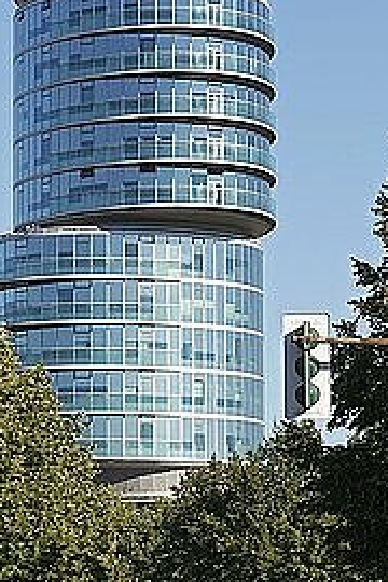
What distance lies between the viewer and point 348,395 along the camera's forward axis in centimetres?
4689

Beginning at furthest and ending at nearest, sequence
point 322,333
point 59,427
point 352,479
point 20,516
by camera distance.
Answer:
1. point 59,427
2. point 20,516
3. point 352,479
4. point 322,333

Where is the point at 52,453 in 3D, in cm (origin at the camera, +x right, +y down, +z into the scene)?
(-392, 451, 6363)

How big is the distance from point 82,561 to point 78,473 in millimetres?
8083

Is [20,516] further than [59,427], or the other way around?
[59,427]

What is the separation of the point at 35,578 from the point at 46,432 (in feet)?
20.8

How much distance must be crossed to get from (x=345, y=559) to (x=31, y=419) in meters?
15.9

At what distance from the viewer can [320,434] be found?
1996 inches

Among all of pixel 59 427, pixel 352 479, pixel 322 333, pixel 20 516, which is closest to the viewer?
pixel 322 333

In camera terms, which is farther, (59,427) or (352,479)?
(59,427)

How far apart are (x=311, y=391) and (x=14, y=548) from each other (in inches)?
1186

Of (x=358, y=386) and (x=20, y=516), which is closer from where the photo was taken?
(x=358, y=386)

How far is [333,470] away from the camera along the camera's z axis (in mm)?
46963

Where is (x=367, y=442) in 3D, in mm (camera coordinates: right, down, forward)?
(3493, 3055, 46383)

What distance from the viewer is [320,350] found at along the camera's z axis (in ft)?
92.6

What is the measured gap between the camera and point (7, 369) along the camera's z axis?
61.7 meters

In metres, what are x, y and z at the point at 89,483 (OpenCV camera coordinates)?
(-3.10, 5.71, 68.15)

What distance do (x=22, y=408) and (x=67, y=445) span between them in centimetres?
679

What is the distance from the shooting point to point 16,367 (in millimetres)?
63477

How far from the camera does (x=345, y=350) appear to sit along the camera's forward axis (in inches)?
1911

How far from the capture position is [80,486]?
65262 mm

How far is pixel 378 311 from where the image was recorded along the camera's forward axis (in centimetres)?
4873

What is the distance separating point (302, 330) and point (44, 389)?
4089 centimetres
